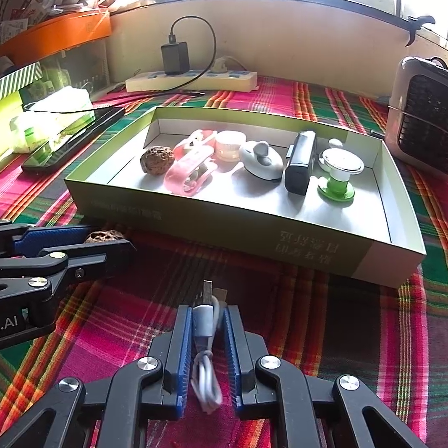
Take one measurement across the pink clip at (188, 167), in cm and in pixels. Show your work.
Real span: about 2.6 cm
Edges: (179, 159), (205, 181)
Span in the image = sqrt((205 - 179)^2 + (181 - 159)^2) = 34 px
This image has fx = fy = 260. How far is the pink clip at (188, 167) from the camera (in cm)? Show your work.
Distance from the camera = focal length * real span / span in the image = 260 * 2.6 / 34 = 19.9 cm
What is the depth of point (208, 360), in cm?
10.5
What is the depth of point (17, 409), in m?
0.097
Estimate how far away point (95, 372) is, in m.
0.116
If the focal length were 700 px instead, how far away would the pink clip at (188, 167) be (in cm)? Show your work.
Distance from the camera = focal length * real span / span in the image = 700 * 2.6 / 34 = 53.5 cm
